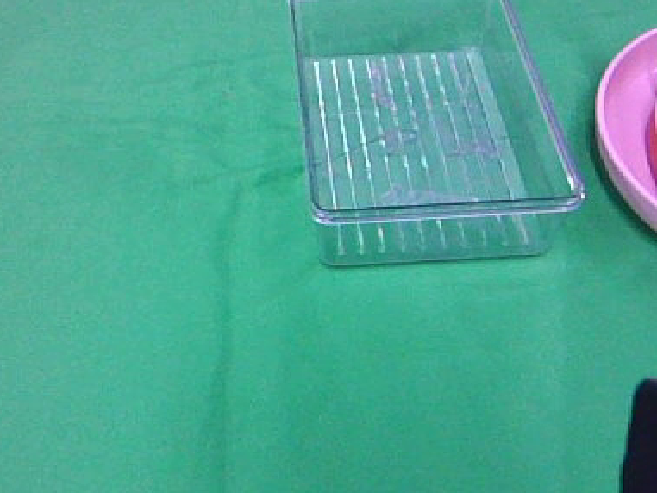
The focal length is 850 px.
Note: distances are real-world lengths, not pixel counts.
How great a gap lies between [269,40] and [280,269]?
19.6cm

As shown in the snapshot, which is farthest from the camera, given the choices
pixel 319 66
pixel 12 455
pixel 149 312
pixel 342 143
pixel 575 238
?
pixel 319 66

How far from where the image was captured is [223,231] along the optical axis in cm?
46.5

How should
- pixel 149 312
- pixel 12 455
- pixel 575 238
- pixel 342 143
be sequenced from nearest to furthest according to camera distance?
pixel 12 455
pixel 149 312
pixel 575 238
pixel 342 143

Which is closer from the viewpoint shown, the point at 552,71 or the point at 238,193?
the point at 238,193

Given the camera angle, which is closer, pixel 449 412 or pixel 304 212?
pixel 449 412

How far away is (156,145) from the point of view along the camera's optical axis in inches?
19.95

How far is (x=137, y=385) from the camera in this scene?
0.405 metres

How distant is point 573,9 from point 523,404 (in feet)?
1.035

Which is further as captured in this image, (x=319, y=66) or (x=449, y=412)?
(x=319, y=66)

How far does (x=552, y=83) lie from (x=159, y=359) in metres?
0.304

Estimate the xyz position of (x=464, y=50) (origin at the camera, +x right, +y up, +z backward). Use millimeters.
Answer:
(89, 129, -562)

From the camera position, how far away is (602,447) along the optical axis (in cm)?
39.1

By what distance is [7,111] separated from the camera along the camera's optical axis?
52.4 centimetres

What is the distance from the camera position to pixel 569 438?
0.393 meters

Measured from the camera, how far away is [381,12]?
0.540m

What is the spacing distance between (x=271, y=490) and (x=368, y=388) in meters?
0.067

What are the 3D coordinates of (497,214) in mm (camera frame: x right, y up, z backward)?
(83, 16, -421)

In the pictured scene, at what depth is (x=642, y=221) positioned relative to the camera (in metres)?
0.474

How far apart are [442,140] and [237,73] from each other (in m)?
0.142

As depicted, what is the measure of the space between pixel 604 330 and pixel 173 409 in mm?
214

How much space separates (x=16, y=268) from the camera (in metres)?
0.447

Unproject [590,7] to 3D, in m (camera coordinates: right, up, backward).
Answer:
(0.181, 0.166, -0.597)
